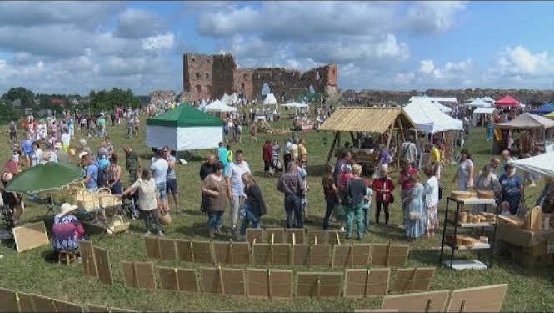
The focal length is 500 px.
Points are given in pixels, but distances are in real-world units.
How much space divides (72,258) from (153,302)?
2425 mm

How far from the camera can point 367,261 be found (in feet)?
26.0

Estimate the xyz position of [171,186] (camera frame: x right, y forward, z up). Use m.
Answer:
(-2.34, 11.09, -0.66)

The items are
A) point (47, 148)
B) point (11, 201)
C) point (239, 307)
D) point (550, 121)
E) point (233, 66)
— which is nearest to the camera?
point (239, 307)

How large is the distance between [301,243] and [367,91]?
164ft

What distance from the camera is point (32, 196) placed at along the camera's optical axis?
13.0 m

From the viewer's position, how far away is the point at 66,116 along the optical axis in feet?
105

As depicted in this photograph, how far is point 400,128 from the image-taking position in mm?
16750

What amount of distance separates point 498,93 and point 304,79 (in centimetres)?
1937

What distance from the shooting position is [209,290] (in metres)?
6.84

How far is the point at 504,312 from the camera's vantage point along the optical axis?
645 cm

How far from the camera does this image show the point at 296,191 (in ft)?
30.6

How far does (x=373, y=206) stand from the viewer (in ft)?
40.0

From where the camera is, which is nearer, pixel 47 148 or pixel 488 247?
pixel 488 247

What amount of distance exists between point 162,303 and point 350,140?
20.1 metres

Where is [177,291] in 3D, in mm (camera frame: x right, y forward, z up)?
(-1379, 6898, -1861)

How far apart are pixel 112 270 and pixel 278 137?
67.9ft

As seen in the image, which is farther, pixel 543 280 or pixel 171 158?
pixel 171 158

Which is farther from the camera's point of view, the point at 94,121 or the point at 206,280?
the point at 94,121

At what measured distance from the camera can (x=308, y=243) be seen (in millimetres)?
8820

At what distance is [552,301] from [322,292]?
320 cm

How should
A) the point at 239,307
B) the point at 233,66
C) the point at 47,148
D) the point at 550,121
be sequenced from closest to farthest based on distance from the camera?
the point at 239,307, the point at 47,148, the point at 550,121, the point at 233,66

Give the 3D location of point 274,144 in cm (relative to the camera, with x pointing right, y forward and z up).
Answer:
(-8, 1697, 40)
